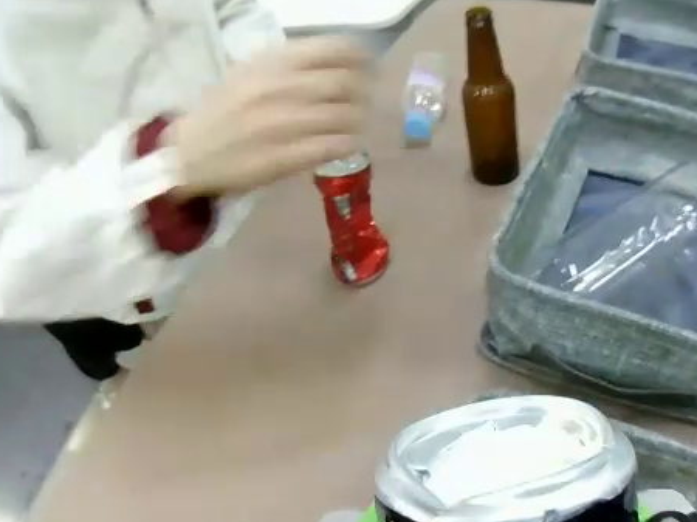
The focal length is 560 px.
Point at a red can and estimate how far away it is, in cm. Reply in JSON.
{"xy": [360, 247], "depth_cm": 51.8}
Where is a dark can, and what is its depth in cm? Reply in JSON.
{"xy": [508, 497], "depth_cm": 9.8}
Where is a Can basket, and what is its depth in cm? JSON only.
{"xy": [552, 335], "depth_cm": 38.5}
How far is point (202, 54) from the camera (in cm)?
57.8
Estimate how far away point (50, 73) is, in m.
0.454
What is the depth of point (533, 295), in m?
0.369
